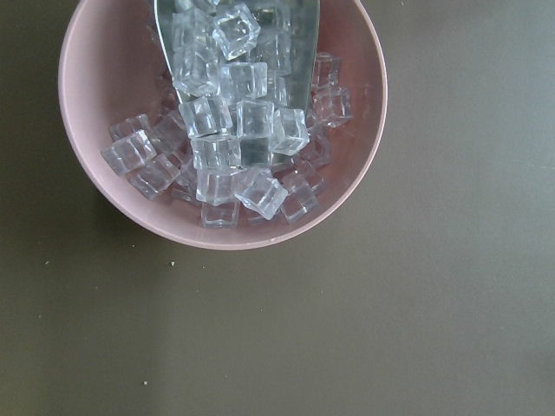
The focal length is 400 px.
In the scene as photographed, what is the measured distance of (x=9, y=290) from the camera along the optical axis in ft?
1.04

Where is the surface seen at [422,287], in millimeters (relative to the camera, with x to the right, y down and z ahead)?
(129, 72, 359)

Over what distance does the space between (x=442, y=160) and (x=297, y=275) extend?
167mm

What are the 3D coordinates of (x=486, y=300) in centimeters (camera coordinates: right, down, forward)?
(19.0, 8.6, 36.7)

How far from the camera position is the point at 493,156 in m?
0.37

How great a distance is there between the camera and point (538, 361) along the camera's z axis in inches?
14.63

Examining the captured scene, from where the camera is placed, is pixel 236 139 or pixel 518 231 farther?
pixel 518 231

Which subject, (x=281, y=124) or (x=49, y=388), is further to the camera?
(x=49, y=388)

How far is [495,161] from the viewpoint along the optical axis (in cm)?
36.9

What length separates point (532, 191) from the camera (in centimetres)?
37.3

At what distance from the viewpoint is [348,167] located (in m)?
0.28

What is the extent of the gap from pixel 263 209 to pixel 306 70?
3.65 inches

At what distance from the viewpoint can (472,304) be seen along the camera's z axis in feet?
1.20

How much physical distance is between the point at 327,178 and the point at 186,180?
0.10 m

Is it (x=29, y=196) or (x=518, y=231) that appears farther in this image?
(x=518, y=231)

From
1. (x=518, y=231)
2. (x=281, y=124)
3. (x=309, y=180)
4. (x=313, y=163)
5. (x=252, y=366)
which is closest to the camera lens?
(x=281, y=124)

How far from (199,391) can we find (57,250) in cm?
16.4

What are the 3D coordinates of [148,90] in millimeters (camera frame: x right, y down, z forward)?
(-101, -91, 313)

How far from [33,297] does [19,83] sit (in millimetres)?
172

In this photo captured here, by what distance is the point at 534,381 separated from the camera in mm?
371

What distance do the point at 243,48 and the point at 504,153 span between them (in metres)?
0.27

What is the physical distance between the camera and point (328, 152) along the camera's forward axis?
12.09 inches

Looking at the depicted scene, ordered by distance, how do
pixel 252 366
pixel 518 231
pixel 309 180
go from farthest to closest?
pixel 518 231 > pixel 252 366 > pixel 309 180
